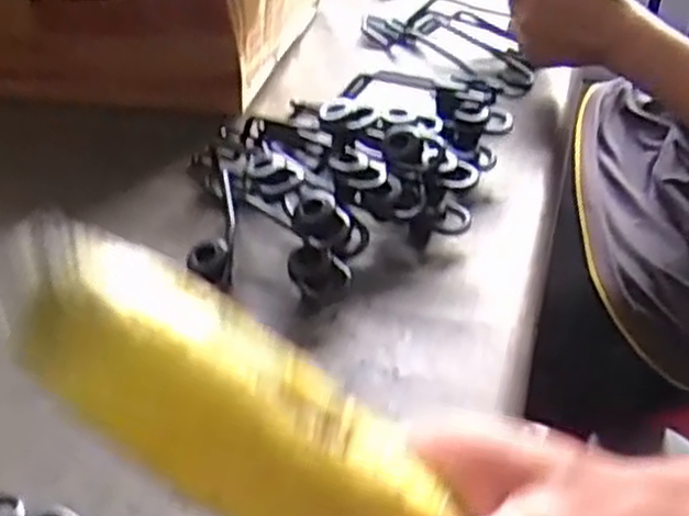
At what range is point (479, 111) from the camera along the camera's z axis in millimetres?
727

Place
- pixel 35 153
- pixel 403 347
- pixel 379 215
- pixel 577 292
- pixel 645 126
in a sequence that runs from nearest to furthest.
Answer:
1. pixel 403 347
2. pixel 379 215
3. pixel 577 292
4. pixel 35 153
5. pixel 645 126

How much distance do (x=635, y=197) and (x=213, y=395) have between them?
0.790 metres

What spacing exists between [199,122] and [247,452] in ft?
2.049

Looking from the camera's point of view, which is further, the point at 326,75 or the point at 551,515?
the point at 326,75

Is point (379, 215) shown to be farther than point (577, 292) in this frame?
No

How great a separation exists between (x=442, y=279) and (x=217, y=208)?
0.200 m

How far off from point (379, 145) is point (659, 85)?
0.347 metres

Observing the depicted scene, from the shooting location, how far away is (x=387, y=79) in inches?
30.36

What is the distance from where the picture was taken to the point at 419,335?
0.582 metres

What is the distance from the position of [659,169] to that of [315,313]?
1.715ft

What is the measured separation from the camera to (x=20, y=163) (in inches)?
36.55

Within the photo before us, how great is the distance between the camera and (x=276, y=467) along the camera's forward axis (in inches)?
9.68

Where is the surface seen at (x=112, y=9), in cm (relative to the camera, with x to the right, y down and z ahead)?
(-20.5, -22.0, 75.3)

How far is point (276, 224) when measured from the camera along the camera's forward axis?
2.183 feet

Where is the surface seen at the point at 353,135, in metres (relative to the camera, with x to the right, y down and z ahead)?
(0.007, -0.096, 0.669)

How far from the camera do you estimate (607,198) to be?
927 mm

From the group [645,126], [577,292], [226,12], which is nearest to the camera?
[226,12]

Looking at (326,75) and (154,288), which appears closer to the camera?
(154,288)

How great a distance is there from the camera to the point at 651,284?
2.701ft

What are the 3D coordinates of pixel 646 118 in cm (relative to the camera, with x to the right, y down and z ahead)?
(37.0, -17.2, 105.0)

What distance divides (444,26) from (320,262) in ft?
1.398

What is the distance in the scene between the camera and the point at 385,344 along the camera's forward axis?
0.582m
